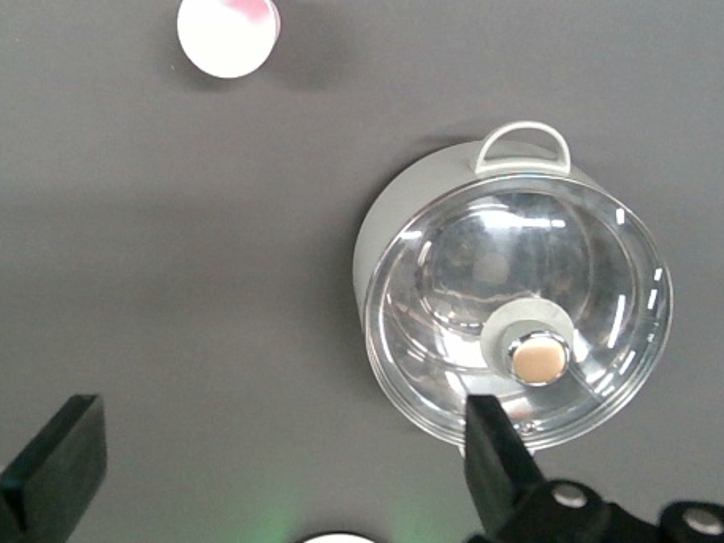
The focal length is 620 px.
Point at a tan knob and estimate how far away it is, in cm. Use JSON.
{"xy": [537, 360], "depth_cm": 42.3}
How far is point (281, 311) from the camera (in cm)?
61.9
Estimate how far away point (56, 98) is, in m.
0.562
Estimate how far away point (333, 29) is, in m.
0.542
